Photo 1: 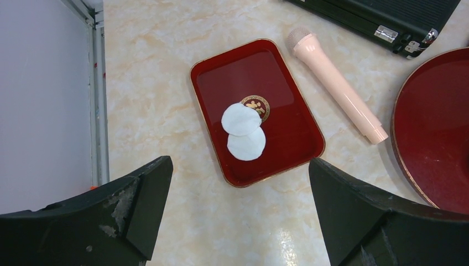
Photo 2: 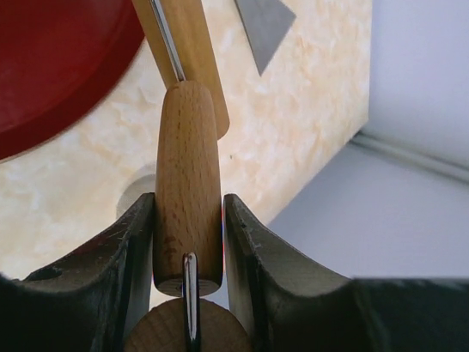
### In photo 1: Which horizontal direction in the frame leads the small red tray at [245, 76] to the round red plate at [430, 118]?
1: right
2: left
1

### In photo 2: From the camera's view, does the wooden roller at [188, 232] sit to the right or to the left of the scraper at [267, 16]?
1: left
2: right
1

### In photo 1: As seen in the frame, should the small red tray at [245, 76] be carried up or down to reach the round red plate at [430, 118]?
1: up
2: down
2

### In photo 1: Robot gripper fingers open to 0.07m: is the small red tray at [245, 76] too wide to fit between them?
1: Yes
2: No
1

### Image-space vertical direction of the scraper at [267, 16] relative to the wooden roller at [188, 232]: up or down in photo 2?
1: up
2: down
1

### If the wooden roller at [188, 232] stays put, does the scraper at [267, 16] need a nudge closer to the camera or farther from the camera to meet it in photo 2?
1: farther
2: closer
2

